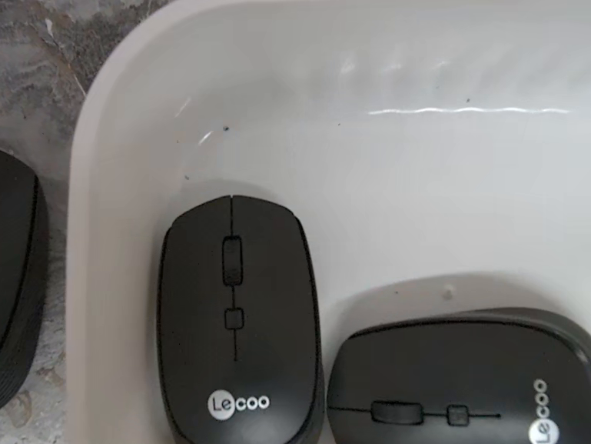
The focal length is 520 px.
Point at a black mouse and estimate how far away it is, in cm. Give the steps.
Location: (238, 295)
Opposite edges: (158, 347), (319, 334)
Size in pixels = sqrt((319 - 158)**2 + (347 - 334)**2) = 162 px
True size ~ 5.4 cm
Depth = focal length * true size / size in pixels = 520 * 5.4 / 162 = 17.3 cm
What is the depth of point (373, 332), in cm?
18.2
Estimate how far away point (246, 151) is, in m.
0.201
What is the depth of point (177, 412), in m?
0.170
